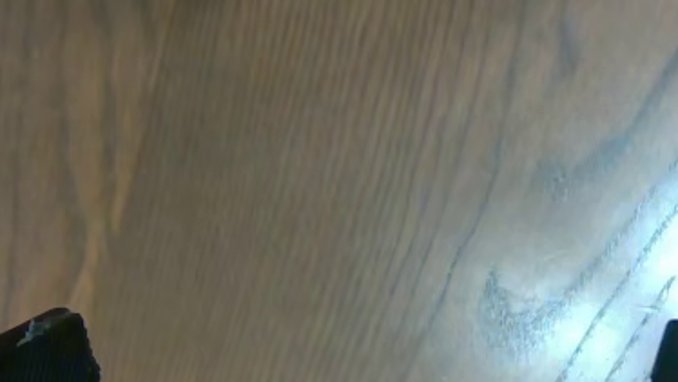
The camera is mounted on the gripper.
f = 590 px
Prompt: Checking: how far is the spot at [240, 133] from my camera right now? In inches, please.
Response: Roughly 11 inches

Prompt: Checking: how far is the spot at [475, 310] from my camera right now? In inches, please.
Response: Roughly 11 inches

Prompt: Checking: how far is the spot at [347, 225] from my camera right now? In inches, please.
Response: Roughly 11 inches

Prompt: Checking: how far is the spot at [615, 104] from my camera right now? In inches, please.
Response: Roughly 10 inches

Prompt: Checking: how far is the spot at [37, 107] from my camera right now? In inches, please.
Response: Roughly 11 inches

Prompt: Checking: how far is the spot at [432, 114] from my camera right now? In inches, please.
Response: Roughly 10 inches

